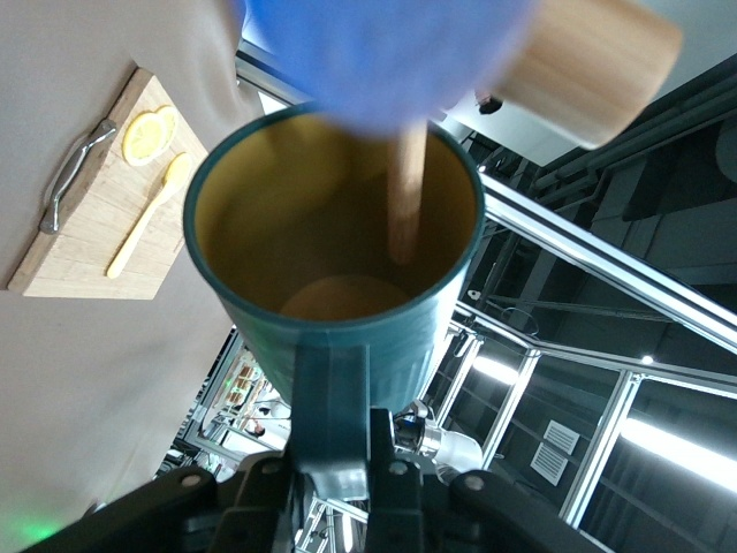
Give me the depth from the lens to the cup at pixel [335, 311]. The camera is 18.2 centimeters from the cup at pixel [335, 311].
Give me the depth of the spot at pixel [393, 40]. The camera is 9.2 centimeters from the spot at pixel [393, 40].
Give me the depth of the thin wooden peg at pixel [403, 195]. The camera is 13.6 centimeters from the thin wooden peg at pixel [403, 195].
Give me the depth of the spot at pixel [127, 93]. The camera is 41.6 centimeters from the spot at pixel [127, 93].
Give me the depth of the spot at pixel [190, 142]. The camera is 57.3 centimeters from the spot at pixel [190, 142].
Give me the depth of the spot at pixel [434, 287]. The camera is 10.3 centimeters from the spot at pixel [434, 287].
